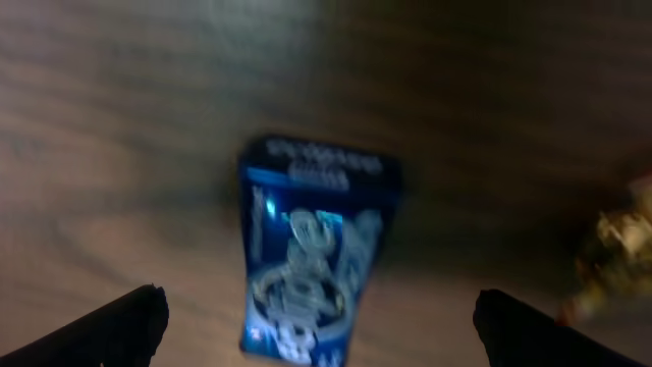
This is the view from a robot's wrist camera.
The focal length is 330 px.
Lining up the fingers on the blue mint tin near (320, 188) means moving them 0.1 centimeters left and 3.6 centimeters up.
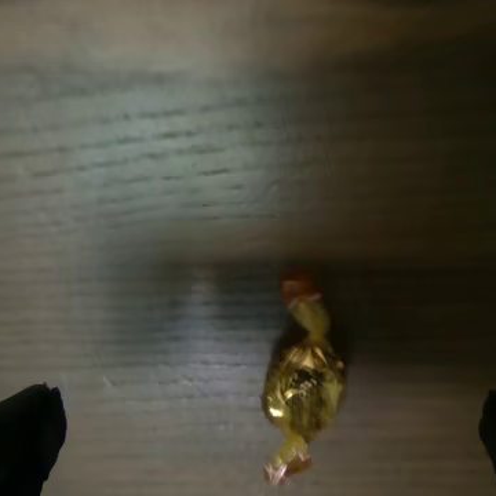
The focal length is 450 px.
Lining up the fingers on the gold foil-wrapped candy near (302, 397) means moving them 0.6 centimeters right and 1.1 centimeters down.
